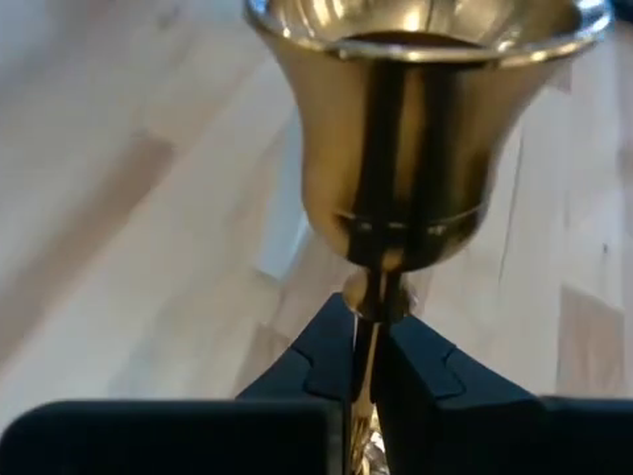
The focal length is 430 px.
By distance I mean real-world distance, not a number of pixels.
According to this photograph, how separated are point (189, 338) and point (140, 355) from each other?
2.4 centimetres

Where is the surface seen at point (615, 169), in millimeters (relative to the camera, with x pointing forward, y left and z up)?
(381, -271, 62)

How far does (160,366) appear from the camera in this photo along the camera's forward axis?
0.208 m

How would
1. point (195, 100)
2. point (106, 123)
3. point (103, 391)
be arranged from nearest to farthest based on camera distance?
point (103, 391)
point (106, 123)
point (195, 100)

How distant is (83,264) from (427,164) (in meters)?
0.219

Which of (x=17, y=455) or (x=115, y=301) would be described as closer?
(x=17, y=455)

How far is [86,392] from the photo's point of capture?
19.5 cm

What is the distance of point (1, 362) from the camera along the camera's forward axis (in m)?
0.194

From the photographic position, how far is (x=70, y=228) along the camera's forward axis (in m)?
0.235

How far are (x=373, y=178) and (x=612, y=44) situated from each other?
62.4 centimetres

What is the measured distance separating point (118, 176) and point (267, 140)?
0.101 meters

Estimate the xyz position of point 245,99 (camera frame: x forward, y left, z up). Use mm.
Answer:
(321, 53, 103)

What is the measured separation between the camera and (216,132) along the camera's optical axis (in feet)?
0.974

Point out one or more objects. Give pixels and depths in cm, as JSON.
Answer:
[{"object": "flared cup", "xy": [426, 119], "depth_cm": 5.5}]

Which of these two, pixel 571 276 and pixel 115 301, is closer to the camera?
pixel 115 301

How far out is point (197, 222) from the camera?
0.256 meters

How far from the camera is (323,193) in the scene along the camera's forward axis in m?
0.070

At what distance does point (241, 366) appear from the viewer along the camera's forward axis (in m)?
0.217
